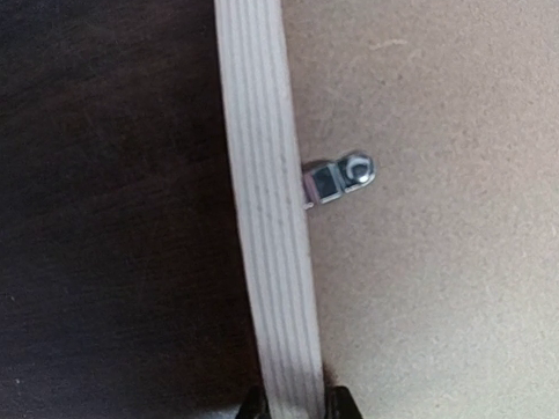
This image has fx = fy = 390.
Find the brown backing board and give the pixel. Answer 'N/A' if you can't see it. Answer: (493, 261)
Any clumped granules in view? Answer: Nope
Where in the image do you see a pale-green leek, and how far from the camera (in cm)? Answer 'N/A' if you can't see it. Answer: N/A
